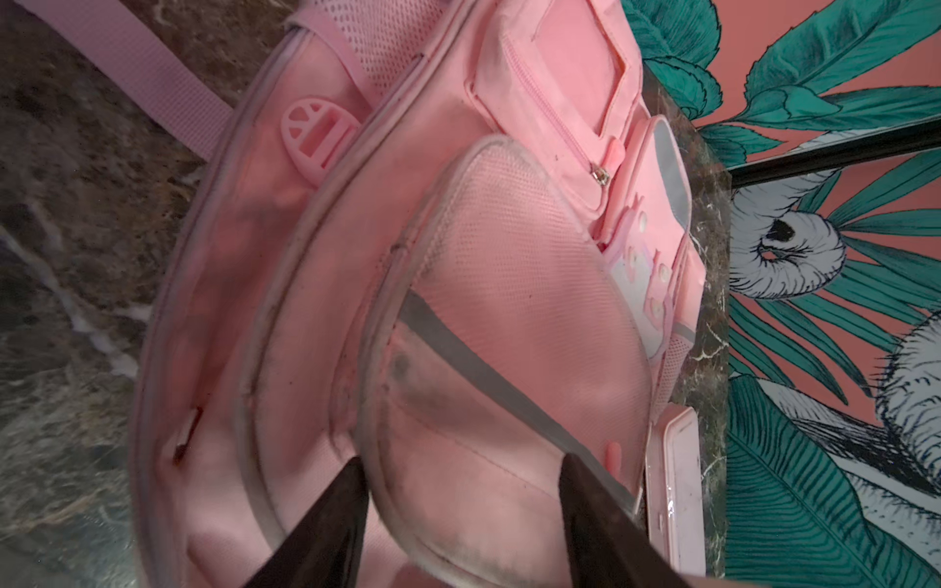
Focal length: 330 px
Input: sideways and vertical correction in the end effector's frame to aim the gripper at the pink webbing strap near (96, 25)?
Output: Left by 0.135 meters and up by 0.113 meters.
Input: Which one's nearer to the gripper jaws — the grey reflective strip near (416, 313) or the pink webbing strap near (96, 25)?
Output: The grey reflective strip.
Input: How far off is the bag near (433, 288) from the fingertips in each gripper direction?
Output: Left by 0.009 meters, up by 0.033 meters and forward by 0.044 meters.
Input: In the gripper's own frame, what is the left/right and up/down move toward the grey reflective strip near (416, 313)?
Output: Left by 0.014 meters and up by 0.029 meters.
